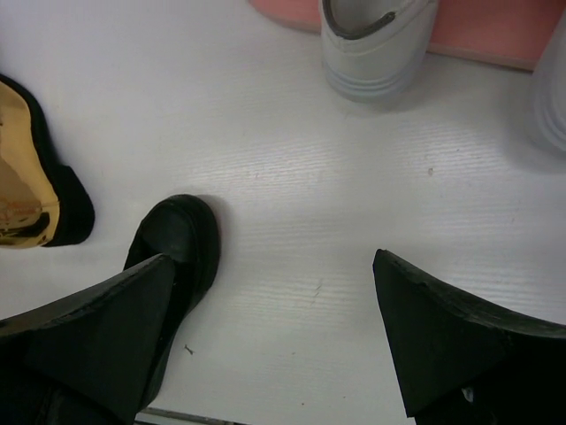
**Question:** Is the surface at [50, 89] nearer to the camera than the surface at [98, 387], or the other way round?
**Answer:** The closer one is the surface at [98, 387].

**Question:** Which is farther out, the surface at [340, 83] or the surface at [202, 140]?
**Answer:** I'd go with the surface at [202, 140].

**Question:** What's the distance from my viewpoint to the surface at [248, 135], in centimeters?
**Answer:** Close to 31.9 centimeters.

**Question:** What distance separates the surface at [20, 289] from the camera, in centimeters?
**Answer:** The camera is 43.3 centimeters from the surface at [20, 289].

